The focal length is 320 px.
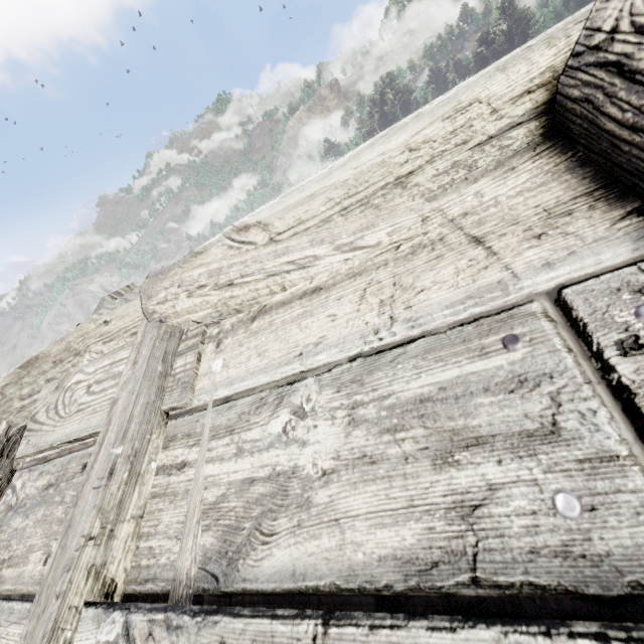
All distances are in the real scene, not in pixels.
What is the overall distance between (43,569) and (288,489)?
3.90 ft

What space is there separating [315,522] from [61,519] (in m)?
1.29

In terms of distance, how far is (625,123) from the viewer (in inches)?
28.5

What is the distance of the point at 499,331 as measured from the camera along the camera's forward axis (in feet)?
2.53

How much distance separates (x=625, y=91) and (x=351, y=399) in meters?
0.96

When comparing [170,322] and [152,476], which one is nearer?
[152,476]

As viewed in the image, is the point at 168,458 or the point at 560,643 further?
the point at 168,458

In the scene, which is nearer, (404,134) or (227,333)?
(404,134)

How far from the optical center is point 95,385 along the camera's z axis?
1.82m

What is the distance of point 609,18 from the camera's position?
756mm

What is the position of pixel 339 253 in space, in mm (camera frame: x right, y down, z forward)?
(67, -263, 1227)

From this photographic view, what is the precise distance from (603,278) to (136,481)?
4.96ft

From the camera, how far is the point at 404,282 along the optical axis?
1.02 metres

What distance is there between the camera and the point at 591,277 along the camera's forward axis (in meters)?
0.72

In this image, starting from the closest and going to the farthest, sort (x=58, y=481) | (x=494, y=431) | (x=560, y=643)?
(x=560, y=643), (x=494, y=431), (x=58, y=481)

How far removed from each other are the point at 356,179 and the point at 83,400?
1.86 m

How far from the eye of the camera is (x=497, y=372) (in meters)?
0.73

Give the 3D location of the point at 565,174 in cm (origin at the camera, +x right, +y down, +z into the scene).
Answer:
(68, -41, 90)

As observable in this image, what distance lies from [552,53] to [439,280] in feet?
2.43

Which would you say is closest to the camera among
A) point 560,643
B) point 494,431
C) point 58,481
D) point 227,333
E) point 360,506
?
point 560,643

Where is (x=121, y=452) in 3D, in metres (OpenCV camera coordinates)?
(-0.76, 0.49, 1.21)

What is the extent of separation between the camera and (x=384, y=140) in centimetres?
113

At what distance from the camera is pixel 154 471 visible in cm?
119
